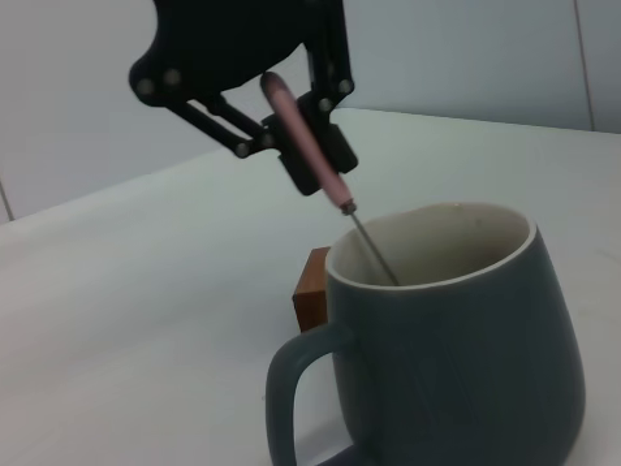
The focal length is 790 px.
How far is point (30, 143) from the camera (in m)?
0.81
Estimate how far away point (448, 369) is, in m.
0.26
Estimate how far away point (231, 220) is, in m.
0.66
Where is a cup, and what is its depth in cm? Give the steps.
Location: (461, 374)
Opposite edges: (302, 334), (573, 334)
Size in pixels = 573 - 302 = 271 px
True size ≈ 9.6 cm
Distance = focal length × true size / size in pixels = 790 × 9.6 / 271 = 28.0 cm
